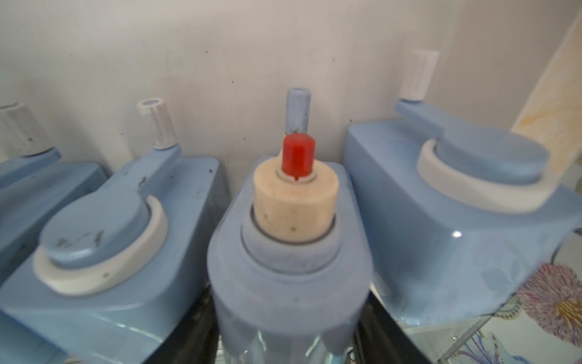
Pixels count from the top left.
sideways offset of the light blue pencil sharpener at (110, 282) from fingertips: 0.052 m to the left.
